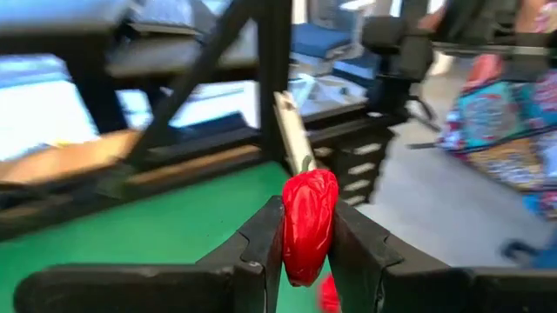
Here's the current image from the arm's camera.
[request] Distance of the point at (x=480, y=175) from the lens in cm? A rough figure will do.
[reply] 149 cm
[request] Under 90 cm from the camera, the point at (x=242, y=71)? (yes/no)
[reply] yes
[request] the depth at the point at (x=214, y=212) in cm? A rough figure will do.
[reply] 35 cm
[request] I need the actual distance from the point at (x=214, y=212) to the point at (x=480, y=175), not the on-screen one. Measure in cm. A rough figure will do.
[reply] 162 cm
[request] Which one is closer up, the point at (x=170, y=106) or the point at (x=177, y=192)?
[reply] the point at (x=170, y=106)
